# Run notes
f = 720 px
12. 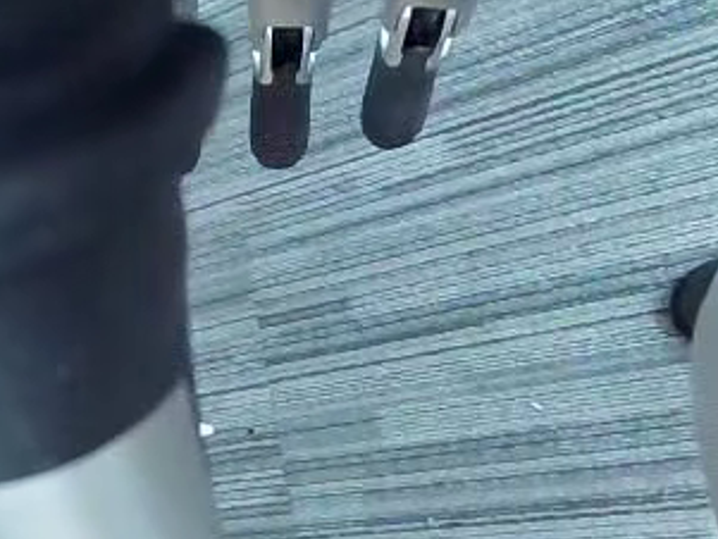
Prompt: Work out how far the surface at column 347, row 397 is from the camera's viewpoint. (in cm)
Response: approximately 63.3 cm

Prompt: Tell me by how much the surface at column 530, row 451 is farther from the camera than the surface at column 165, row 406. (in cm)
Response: approximately 53.2 cm

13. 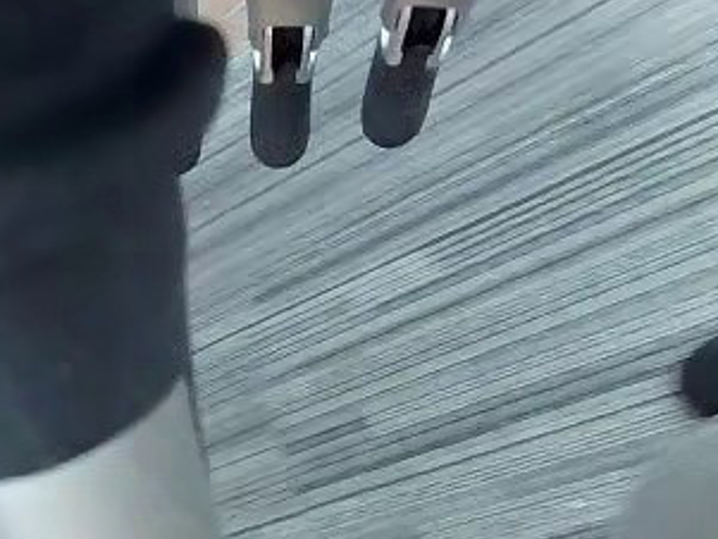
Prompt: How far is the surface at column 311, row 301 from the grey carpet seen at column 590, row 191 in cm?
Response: approximately 23.9 cm

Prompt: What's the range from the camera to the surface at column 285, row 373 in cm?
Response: approximately 67.4 cm

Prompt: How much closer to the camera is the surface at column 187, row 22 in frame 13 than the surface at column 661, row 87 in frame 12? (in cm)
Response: 53.6 cm

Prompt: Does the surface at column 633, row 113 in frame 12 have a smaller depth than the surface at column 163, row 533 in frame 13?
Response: no

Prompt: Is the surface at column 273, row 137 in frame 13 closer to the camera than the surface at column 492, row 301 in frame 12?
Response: yes

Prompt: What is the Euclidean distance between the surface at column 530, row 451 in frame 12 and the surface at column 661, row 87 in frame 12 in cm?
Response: approximately 28.3 cm

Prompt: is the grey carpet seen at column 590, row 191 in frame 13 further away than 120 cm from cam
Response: no

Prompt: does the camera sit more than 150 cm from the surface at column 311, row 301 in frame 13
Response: no

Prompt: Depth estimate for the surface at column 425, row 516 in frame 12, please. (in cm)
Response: approximately 60.6 cm

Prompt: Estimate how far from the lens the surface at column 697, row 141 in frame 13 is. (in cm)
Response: approximately 59.6 cm

